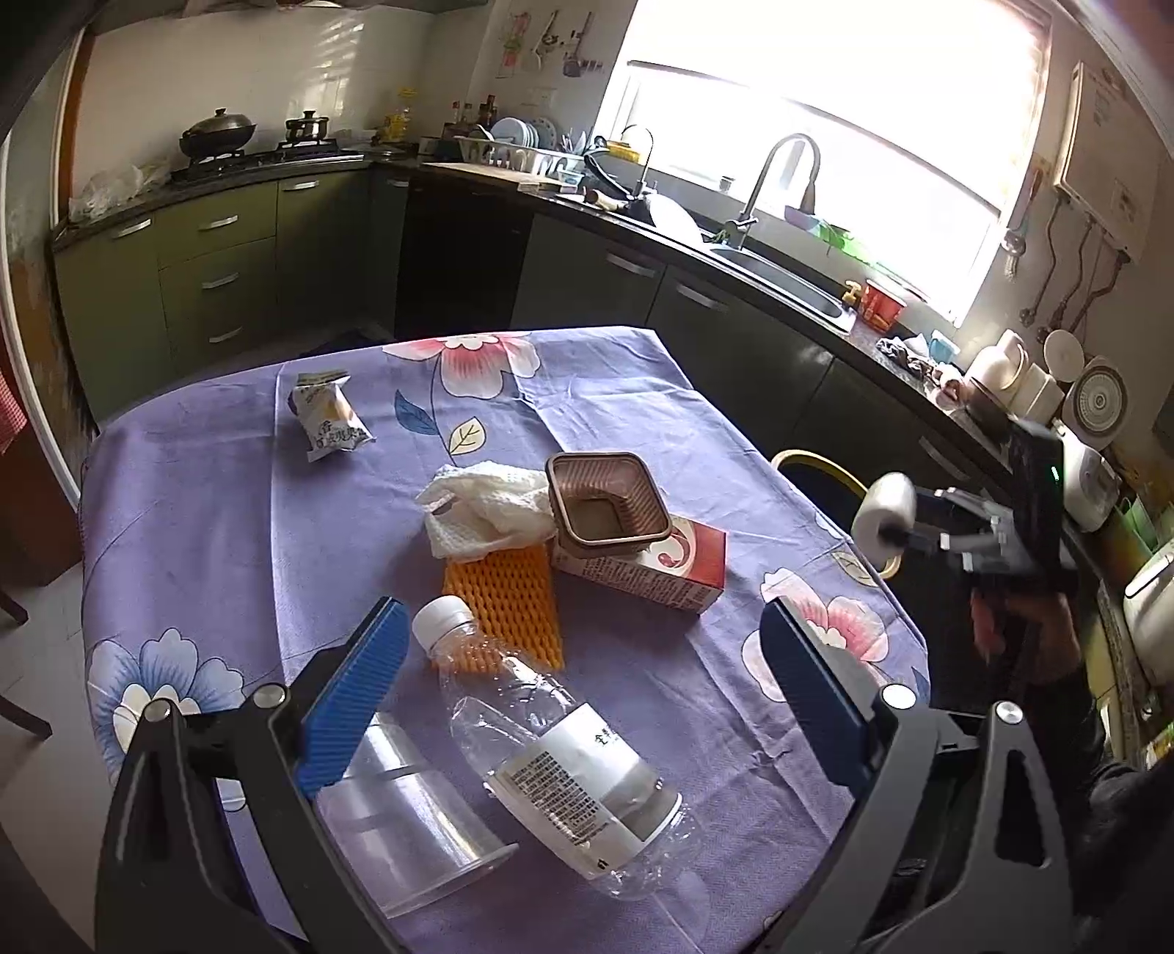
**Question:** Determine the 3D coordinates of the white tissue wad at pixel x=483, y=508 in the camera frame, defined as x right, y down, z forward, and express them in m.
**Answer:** (-0.061, 0.017, 0.272)

